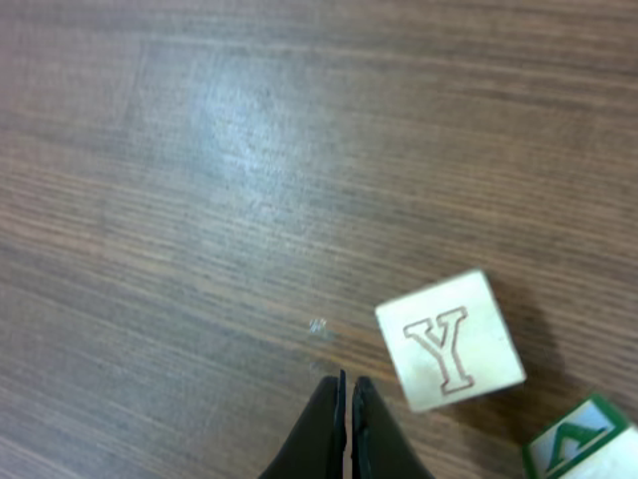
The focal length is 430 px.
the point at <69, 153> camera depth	7.7 inches
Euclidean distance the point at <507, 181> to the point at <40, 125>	7.9 inches
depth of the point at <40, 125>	8.0 inches
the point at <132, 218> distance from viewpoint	7.2 inches
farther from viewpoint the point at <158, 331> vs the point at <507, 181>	the point at <158, 331>
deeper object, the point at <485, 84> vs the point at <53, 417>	the point at <53, 417>
